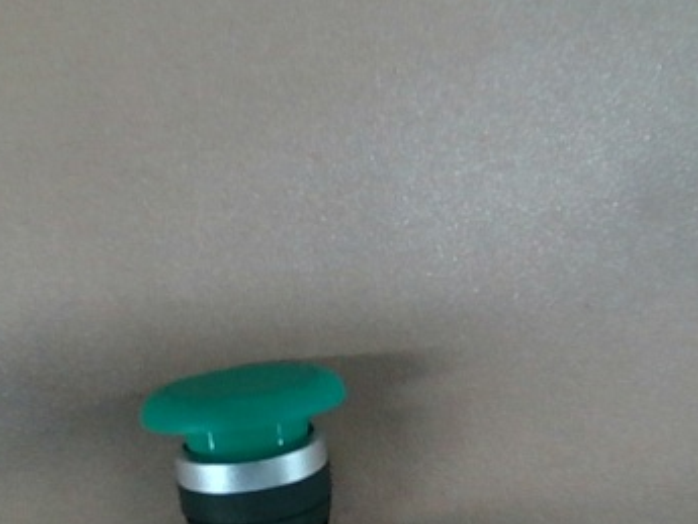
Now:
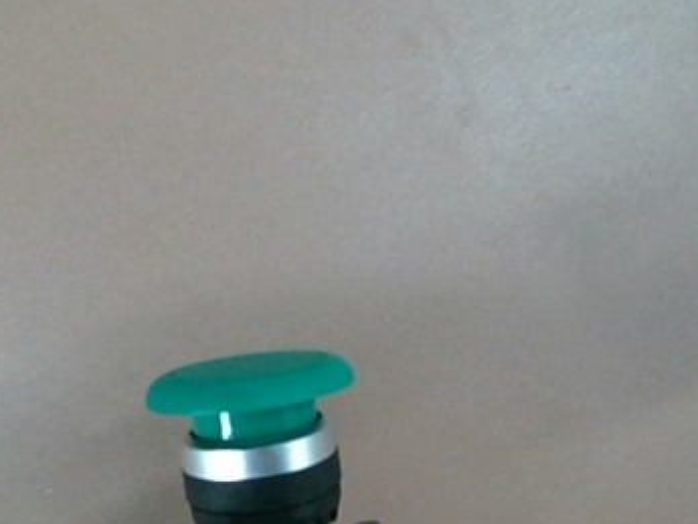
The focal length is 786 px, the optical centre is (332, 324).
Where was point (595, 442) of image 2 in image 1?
out of view
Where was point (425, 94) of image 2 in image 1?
[82, 116]
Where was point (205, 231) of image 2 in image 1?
out of view
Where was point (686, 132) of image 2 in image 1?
[490, 278]
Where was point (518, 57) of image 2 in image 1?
[243, 92]
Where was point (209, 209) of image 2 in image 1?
out of view
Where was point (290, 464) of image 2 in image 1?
moved
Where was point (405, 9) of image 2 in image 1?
out of view
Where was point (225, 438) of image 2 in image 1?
moved
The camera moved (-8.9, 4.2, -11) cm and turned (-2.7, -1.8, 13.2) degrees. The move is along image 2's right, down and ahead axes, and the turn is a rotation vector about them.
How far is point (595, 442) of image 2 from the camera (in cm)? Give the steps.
In image 1: out of view, so can't triangulate
Depth by eye ≈ 28.6 cm
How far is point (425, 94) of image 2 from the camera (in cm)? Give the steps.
In image 1: (82, 116)
Lens distortion: small
Corrected for the turn = (82, 116) rotated by (2.7, 1.8, -13.2) degrees = (61, 139)
Parallax in x = 61 − 425 = -364 px
Pixels from centre = 61 − 332 = -271 px
Depth = (focal length × move right − pixels from centre × move ahead) / parallax = (786 × (-8.9) − (-271) × (-11)) / (-364) = (-6995.4 − 2981) / (-364) = -9976.4 / (-364) = 27.4 cm
